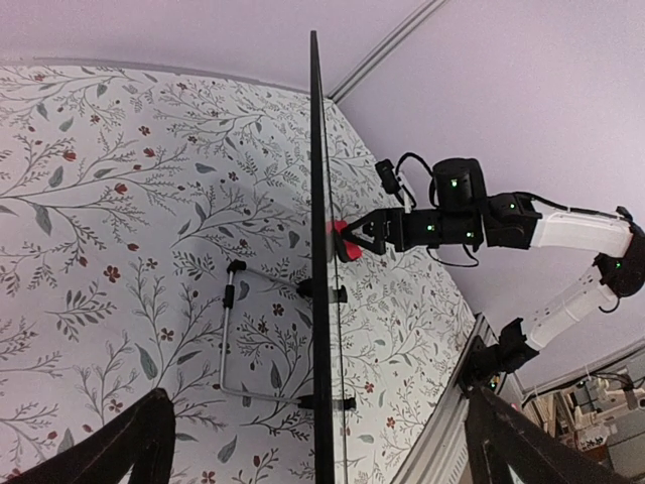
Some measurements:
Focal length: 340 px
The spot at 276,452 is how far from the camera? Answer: 11.8in
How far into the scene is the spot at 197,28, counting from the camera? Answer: 19.0in
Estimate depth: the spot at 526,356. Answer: 21.7in
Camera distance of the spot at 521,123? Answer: 27.1in
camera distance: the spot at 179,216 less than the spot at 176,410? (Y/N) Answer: N
